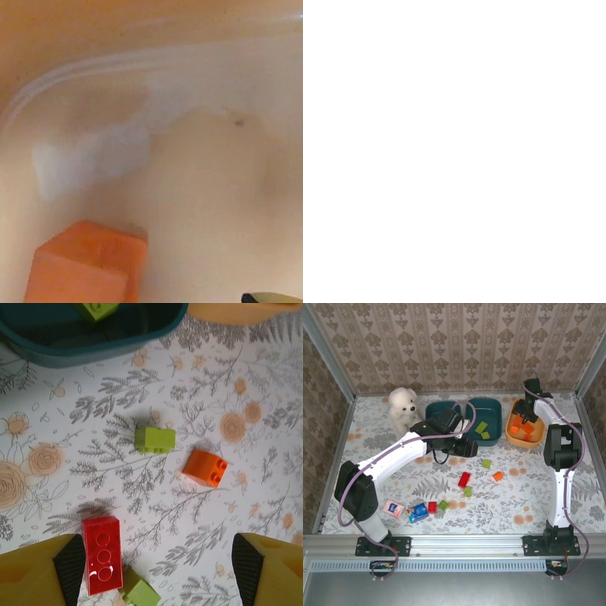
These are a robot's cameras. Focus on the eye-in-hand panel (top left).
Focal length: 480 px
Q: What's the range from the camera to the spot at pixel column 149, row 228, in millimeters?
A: It's roughly 122 mm from the lens.
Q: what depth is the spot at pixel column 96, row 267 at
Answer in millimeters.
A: It's about 93 mm away.
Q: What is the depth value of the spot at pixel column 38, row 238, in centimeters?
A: It's about 12.1 cm away.
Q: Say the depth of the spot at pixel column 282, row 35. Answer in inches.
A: 4.5 in.
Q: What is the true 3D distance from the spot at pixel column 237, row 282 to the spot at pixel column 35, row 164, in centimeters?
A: About 5.7 cm, straight-line.
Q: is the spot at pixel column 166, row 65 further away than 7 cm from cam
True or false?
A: true
